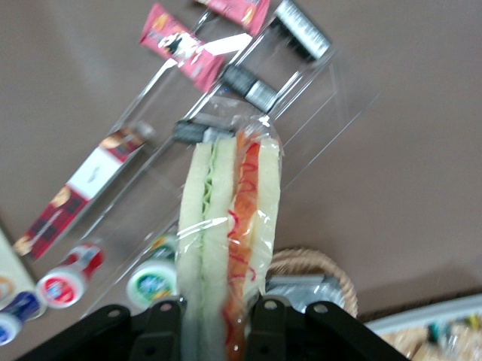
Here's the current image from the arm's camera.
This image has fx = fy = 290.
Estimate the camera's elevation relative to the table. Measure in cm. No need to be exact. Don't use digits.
Fifty-one centimetres.
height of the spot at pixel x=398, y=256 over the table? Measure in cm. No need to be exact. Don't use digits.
Zero centimetres.
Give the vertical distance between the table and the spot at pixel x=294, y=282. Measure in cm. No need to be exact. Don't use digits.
Seven centimetres.
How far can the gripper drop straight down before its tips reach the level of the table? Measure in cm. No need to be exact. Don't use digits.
Thirty-seven centimetres.
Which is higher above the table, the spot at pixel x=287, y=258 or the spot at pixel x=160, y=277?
The spot at pixel x=160, y=277.
